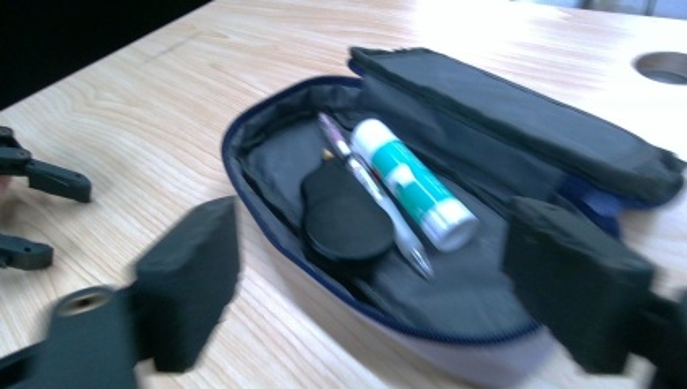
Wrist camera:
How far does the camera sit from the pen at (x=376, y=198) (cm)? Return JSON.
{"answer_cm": 20.9}
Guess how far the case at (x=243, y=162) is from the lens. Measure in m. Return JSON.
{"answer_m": 0.232}
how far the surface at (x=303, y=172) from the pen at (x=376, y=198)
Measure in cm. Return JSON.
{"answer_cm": 5.7}
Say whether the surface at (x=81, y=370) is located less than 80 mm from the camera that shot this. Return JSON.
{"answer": true}
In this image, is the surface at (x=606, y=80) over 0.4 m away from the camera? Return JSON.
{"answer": false}
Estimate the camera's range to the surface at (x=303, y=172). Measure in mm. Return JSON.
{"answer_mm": 238}
